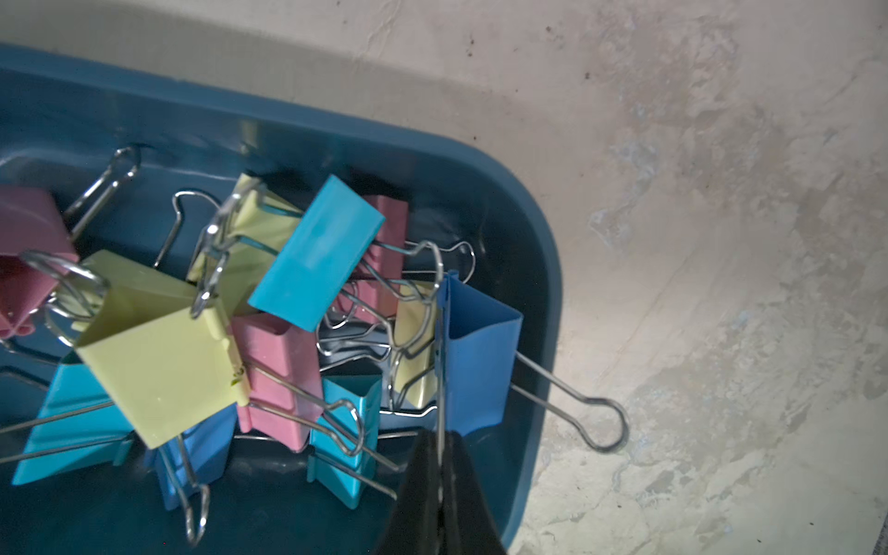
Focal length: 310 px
(1) If a robot that mixes up left and right were told to grab the one on the left in this view, which of the pale yellow clip seen at (162, 359) or the blue clip seen at (297, 290) would it grab? Format: JSON
Solution: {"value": "the blue clip"}
(2) Which half of the picture (right or left) would you mask so that the blue clip seen at (297, 290) stays visible? Format: JSON
Solution: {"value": "right"}
(3) Could a small leftward step, from the camera's view, help line the gripper up with the pale yellow clip seen at (162, 359)? Format: JSON
Solution: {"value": "yes"}
